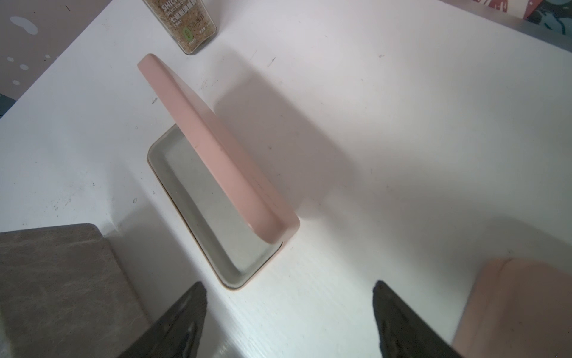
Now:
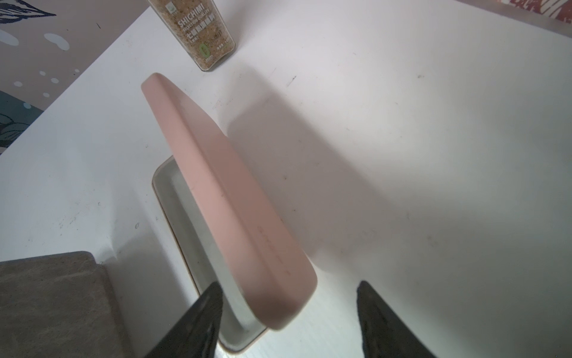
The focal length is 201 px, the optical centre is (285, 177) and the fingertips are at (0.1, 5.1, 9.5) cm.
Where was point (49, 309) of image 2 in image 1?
[68, 268]
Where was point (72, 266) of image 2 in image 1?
[80, 235]
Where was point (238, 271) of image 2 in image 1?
[244, 209]
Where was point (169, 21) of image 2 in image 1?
[153, 5]
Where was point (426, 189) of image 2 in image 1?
[386, 150]
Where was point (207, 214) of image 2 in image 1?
[212, 164]
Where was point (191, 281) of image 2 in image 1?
[193, 241]
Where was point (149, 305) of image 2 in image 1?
[155, 266]
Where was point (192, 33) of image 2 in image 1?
[175, 17]
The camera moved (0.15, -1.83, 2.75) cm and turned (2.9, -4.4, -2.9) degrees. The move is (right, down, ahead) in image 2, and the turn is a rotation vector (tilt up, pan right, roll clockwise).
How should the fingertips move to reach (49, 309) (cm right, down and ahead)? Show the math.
Match in image 1: (68, 268)
Lens distortion: small
With the camera's turn undone = (68, 268) rotated by (-2.9, 4.4, 2.9) degrees = (91, 263)
Disparity in y = 263 - 309 = -46 px
Pixels from centre = 263 - 177 = 86 px
Depth = (focal length × move down - pixels from centre × move ahead) / disparity = (201 × (-1.83) - 86 × 2.75) / (-46) = (-367.83 - 236.5) / (-46) = -604.33 / (-46) = 13.1 cm
Right of the camera ≈ -15.5 cm
Down from the camera ≈ 8.0 cm
From the fingertips = (right, down, depth) - fingertips = (-15.5, 8.0, 13.1) - (0.1, 5.1, 9.5) = (-15.6, 2.9, 3.6) cm
Between the fingers? no
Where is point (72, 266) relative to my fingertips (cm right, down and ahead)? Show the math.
Match in image 1: (80, 235)
Lens distortion: small
With the camera's turn undone = (80, 235) rotated by (-2.9, 4.4, 2.9) degrees = (104, 232)
Disparity in y = 232 - 266 = -34 px
Pixels from centre = 232 - 177 = 55 px
Depth = (focal length × move down - pixels from centre × move ahead) / disparity = (201 × (-1.83) - 55 × 2.75) / (-34) = (-367.83 - 151.25) / (-34) = -519.08 / (-34) = 15.3 cm
Right of the camera ≈ -16.4 cm
Down from the camera ≈ 6.3 cm
From the fingertips = (right, down, depth) - fingertips = (-16.4, 6.3, 15.3) - (0.1, 5.1, 9.5) = (-16.5, 1.2, 5.8) cm
Between the fingers? no
